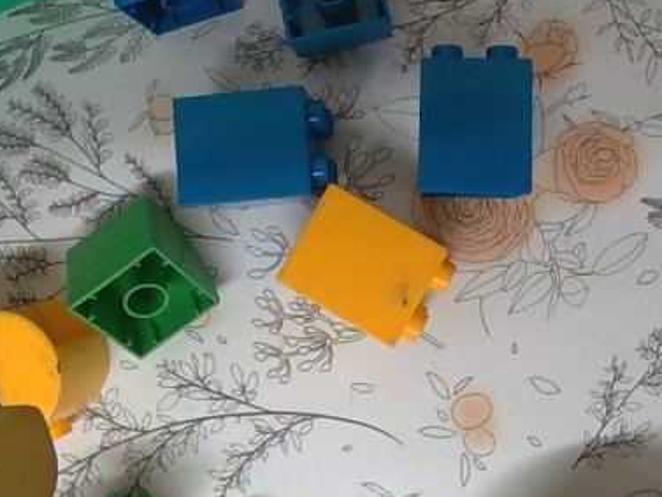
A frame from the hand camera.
> To move the small green lego near [141, 281] farther from the middle of the picture, which way would it have to go, left or right?
left
> Does hugging the right side of the frame give more or less clearance from the small green lego near [141, 281] than hugging the left side?
more
